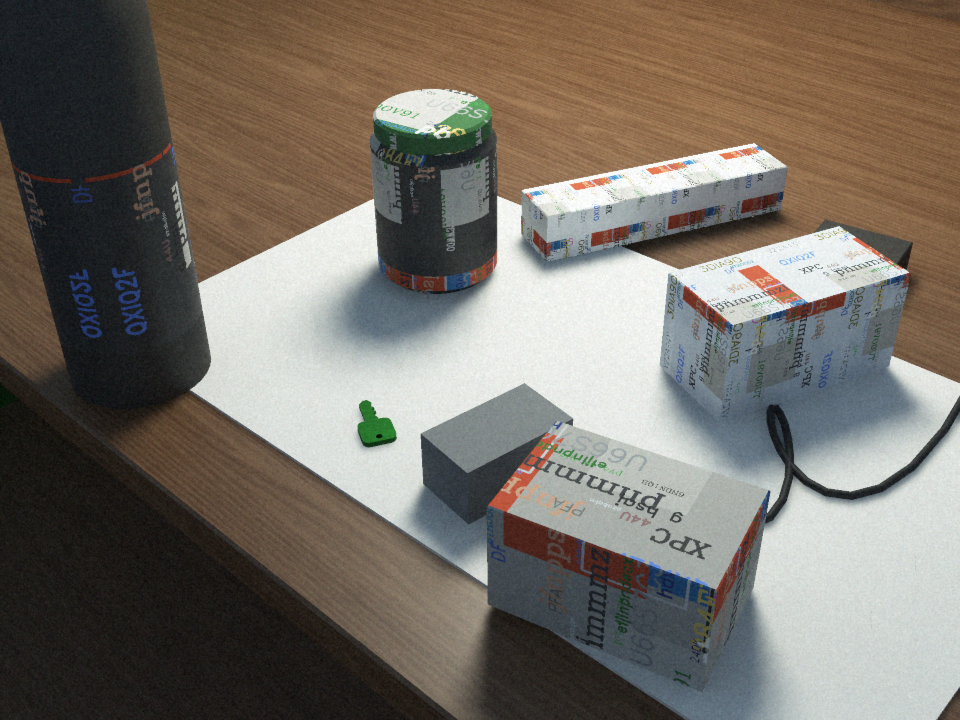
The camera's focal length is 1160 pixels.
- the box at (781,321) distance from the key at (374,427): 244 millimeters
- depth of the spot at (469,266): 798 millimeters
- the key at (374,427) range from camera: 683 millimeters
- which nearer the spot at (719,137) or the box at (781,321): The box at (781,321)
- 3D distance between the spot at (726,313) and the spot at (212,301): 358 millimeters
- the spot at (341,326) to the block at (485,448) depth separation: 163 millimeters
- range to the spot at (212,301): 805 millimeters
